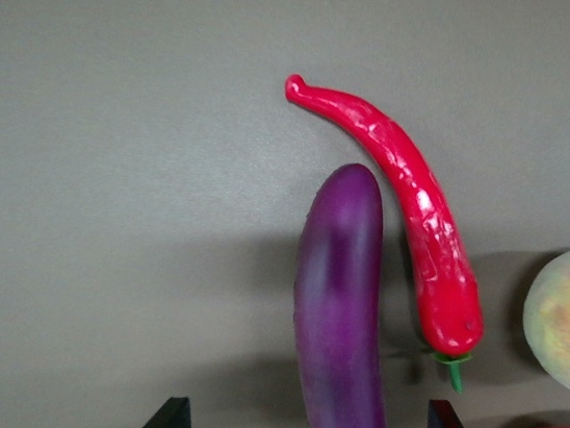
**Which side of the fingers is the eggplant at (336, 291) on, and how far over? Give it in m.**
About 0.010 metres right, I think.

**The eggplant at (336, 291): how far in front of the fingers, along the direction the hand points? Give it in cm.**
Approx. 1.0 centimetres.

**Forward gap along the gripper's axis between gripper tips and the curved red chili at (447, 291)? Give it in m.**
0.036 metres ahead.

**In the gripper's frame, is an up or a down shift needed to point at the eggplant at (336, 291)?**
Move the gripper up.

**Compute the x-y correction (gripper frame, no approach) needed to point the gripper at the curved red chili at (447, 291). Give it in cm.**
It's 6.5 centimetres right and 4.1 centimetres up.

